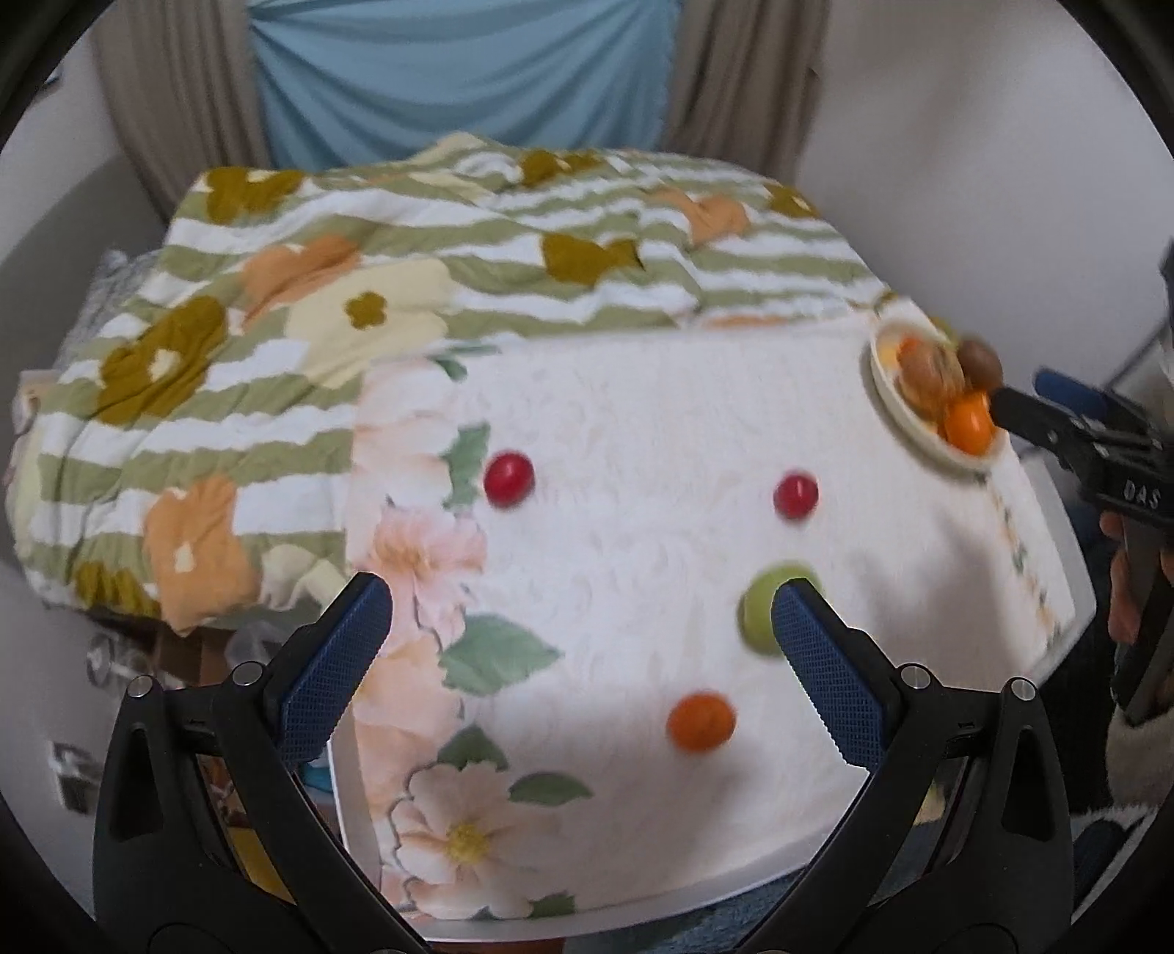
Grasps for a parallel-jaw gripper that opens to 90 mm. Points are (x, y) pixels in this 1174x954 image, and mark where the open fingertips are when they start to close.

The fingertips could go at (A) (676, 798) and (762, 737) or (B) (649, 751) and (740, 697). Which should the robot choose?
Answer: B

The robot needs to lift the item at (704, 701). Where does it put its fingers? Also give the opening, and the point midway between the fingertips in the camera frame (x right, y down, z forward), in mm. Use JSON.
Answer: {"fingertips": [[691, 769], [698, 677]], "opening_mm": 56, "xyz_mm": [62, 153, 213]}

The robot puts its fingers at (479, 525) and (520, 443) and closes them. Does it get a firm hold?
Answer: Yes

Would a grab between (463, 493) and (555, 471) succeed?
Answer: Yes

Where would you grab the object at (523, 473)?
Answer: [[469, 490], [550, 478]]

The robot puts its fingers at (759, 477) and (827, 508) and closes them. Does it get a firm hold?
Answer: Yes

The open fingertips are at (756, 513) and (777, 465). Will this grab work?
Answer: No

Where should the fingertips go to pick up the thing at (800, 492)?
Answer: [[765, 476], [817, 528]]

